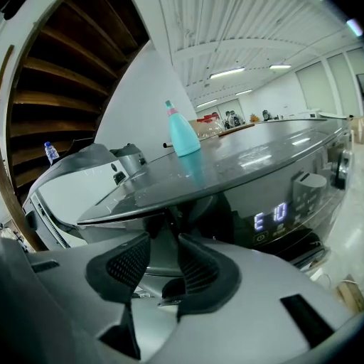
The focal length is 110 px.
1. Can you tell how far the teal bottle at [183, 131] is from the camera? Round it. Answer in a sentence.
It's 30 cm away.
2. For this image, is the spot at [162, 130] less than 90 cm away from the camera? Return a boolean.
False
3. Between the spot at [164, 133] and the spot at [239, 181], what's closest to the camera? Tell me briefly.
the spot at [239, 181]
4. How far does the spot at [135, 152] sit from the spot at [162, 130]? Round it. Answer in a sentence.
My estimate is 56 cm.
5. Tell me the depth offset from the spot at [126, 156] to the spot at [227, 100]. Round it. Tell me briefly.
By about 311 cm.
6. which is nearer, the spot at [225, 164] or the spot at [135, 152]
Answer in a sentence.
The spot at [225, 164] sits closer.
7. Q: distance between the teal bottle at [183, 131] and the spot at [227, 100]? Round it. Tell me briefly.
Just about 567 cm.
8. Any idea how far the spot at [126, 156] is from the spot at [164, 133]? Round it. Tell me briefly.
About 70 cm.
